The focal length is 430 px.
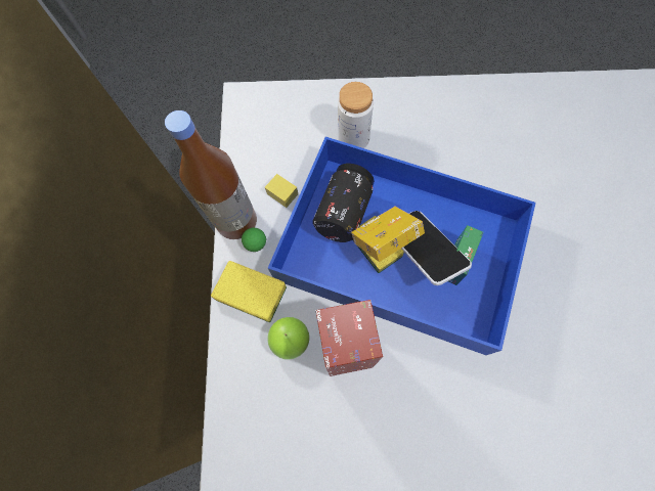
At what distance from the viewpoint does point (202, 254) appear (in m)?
1.56

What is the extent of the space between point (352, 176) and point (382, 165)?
0.08 metres

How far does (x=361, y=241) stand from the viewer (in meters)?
0.69

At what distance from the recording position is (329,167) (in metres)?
0.83

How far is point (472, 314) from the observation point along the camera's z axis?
730 mm

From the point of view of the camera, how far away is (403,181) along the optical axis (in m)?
0.81

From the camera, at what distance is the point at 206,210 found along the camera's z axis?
0.68 m

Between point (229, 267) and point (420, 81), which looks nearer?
point (229, 267)

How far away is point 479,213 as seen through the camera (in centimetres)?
79.2

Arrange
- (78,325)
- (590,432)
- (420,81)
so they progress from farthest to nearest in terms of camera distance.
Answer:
1. (420,81)
2. (78,325)
3. (590,432)

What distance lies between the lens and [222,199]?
64.9cm

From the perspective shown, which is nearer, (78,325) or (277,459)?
(277,459)

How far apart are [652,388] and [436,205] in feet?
1.52

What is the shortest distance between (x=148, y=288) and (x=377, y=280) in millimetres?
647

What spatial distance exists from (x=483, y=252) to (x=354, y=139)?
0.31 metres

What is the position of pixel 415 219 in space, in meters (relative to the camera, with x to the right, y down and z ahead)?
(0.140, -0.042, 0.686)

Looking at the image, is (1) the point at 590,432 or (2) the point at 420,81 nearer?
(1) the point at 590,432

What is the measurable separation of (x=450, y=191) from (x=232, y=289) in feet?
1.38

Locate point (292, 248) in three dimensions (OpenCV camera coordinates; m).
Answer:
(-0.062, 0.004, 0.781)

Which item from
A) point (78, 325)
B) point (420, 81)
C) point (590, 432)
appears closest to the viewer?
point (590, 432)

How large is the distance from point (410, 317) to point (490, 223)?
0.854ft

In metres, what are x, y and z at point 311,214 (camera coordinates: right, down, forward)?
(-0.029, -0.058, 0.802)

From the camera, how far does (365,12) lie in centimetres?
219.5
